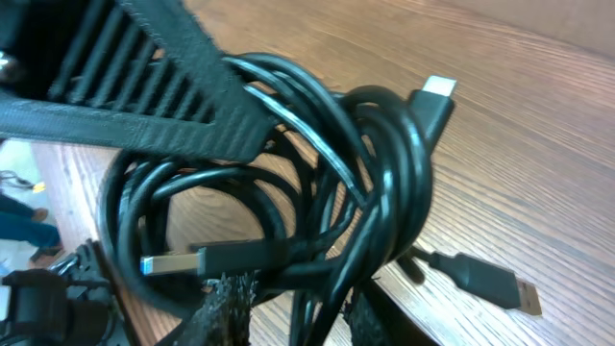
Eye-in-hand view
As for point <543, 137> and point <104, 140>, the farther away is point <543, 137>.
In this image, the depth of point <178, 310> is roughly 9.3 cm.
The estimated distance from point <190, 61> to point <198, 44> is 0.5 cm.
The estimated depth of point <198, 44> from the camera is 8.0 cm.
